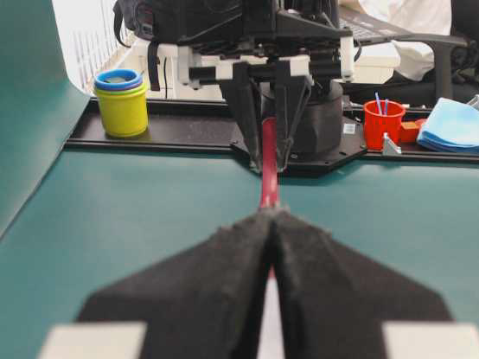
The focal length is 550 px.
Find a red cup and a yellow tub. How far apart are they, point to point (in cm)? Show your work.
Red cup: pixel (385, 124), depth: about 80.9 cm
Yellow tub: pixel (122, 107), depth: about 78.8 cm
Gap in the image plane: about 38.2 cm
Depth gap = 80.9 - 78.8 = 2.1 cm
Total distance = sqrt(gap in the image plane^2 + depth gap^2) = sqrt(38.2^2 + 2.1^2) = 38.3 cm
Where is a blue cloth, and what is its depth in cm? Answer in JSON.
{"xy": [467, 127], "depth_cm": 85.7}
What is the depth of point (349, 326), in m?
0.063
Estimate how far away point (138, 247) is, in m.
0.593
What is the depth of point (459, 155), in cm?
79.8
